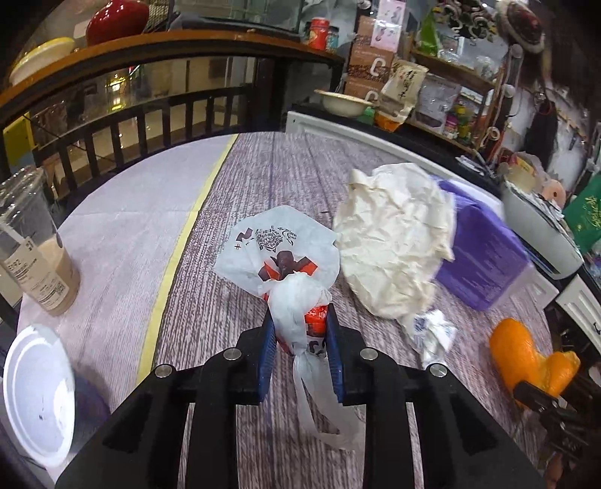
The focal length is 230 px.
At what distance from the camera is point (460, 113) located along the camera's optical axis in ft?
2.021

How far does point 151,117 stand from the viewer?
814 mm

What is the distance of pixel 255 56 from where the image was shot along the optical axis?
0.821 m

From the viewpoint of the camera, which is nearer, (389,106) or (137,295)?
(137,295)

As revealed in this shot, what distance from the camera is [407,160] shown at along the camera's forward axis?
610 millimetres

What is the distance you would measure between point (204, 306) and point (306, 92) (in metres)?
1.306

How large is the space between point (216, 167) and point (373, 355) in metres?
0.364

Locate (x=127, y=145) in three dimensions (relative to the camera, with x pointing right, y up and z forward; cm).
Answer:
(-84.1, 51.6, 78.5)

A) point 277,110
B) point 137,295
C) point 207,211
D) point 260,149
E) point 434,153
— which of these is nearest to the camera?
point 137,295

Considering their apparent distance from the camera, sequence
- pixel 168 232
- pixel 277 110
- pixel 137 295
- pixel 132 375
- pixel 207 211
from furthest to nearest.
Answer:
pixel 277 110 → pixel 207 211 → pixel 168 232 → pixel 137 295 → pixel 132 375

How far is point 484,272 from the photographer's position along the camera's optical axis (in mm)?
182

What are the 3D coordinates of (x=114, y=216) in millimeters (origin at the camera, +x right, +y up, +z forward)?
(-252, 49, 232)

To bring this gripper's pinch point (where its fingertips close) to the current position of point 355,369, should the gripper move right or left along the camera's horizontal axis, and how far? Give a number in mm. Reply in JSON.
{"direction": "right", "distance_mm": 19}

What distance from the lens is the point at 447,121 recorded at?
0.655m

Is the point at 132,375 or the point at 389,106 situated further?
the point at 389,106

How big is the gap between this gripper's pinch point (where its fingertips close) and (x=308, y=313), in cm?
2.0

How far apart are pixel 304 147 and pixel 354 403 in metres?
0.484

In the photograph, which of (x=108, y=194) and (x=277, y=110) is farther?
(x=277, y=110)

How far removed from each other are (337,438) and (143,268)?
21.9 cm

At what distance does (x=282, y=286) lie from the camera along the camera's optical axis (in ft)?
0.382

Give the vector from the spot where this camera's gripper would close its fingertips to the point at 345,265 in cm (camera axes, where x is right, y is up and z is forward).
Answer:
(3.7, 2.4, 6.3)

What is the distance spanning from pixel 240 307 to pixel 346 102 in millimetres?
726

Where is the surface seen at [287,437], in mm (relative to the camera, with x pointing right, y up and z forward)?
(-9, -117, 112)

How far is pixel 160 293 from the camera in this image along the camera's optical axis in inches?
6.75

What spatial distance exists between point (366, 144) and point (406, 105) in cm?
19.4

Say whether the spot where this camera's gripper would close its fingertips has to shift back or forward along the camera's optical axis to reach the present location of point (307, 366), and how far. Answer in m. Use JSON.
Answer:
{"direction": "back", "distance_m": 0.022}

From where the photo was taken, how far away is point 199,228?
236 millimetres
